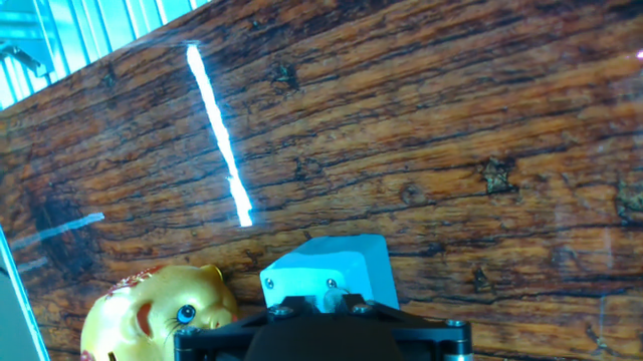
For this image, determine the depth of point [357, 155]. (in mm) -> 347
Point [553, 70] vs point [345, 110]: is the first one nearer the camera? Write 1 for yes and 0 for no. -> 1
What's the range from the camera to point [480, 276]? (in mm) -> 322
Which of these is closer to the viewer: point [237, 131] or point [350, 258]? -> point [350, 258]
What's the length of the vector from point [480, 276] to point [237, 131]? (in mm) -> 232
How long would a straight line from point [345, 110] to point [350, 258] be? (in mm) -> 112
